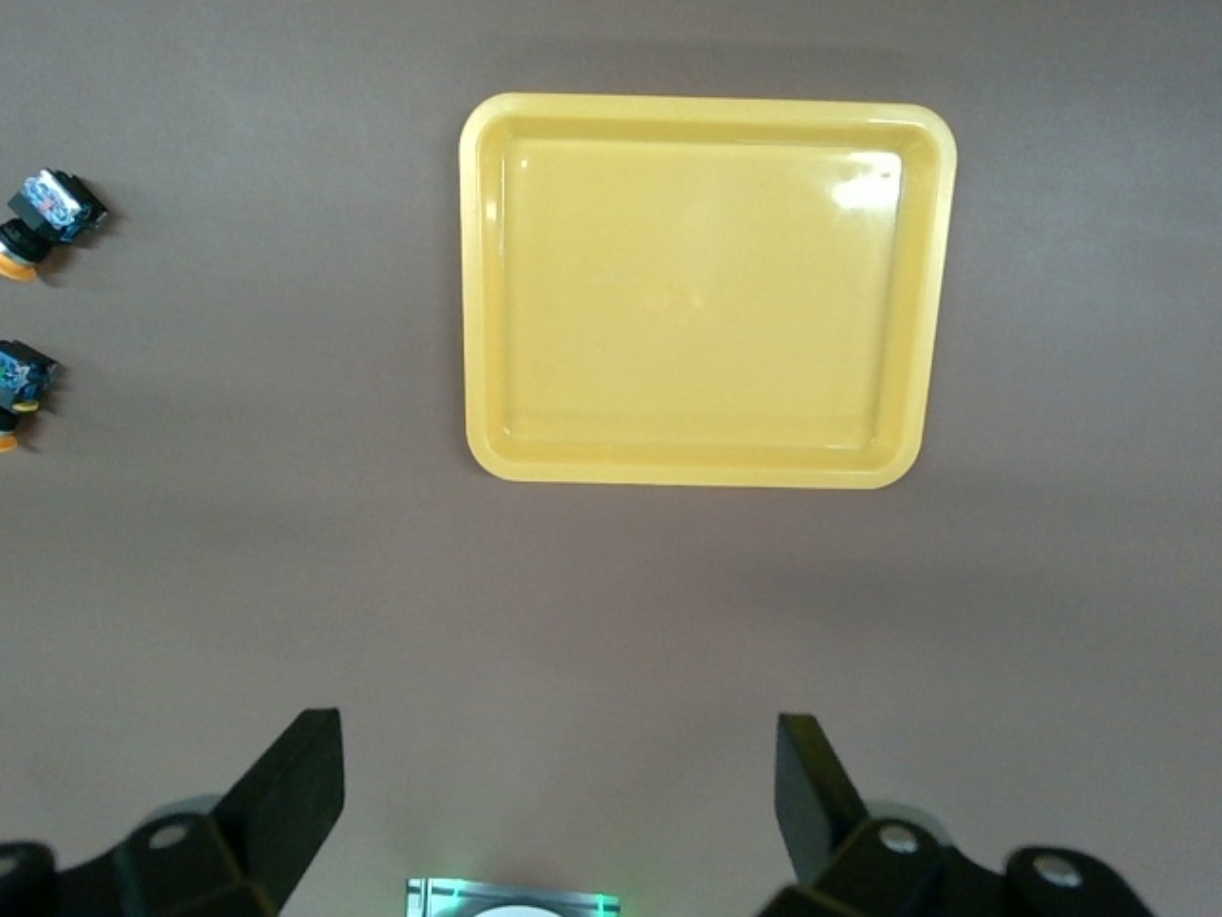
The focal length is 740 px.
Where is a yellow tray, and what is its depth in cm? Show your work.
Pixel: (701, 277)
Opposite edges: (465, 285), (938, 297)
Apparent size = sqrt((938 - 465)**2 + (297 - 285)**2) = 473 px
Actual size ~ 33.0 cm
Distance from the camera = focal length * actual size / apparent size = 740 * 33.0 / 473 = 51.6 cm
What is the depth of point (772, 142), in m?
0.512
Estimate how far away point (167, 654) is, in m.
0.612
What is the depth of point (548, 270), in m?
0.536
